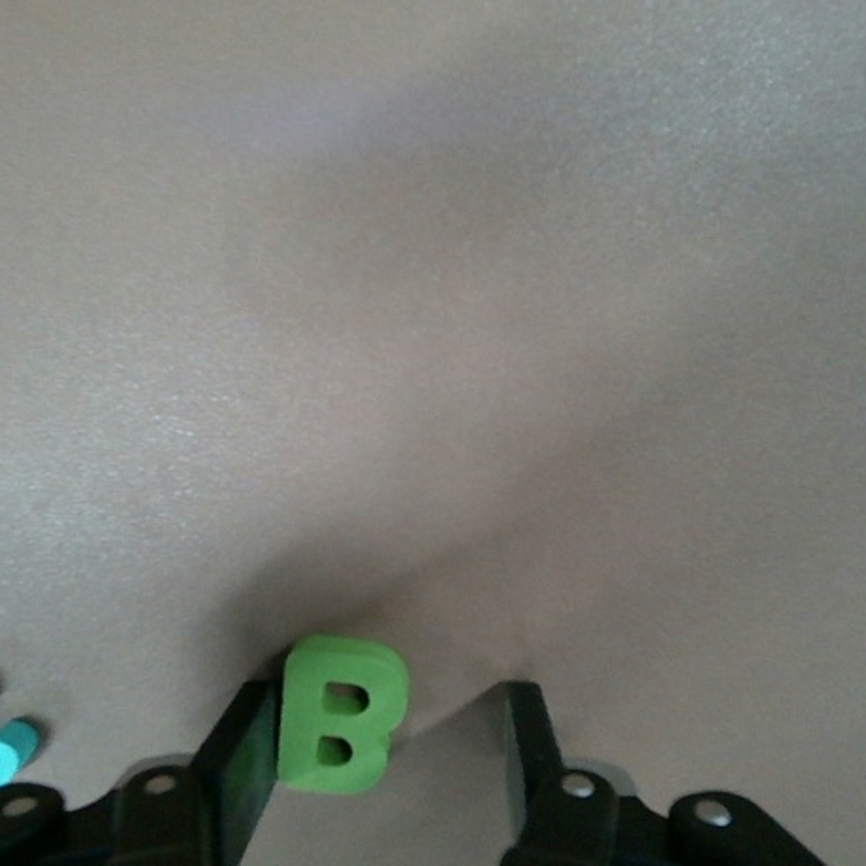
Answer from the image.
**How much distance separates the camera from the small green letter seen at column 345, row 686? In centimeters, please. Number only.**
15.2

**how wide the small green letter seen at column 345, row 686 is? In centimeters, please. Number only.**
2.4

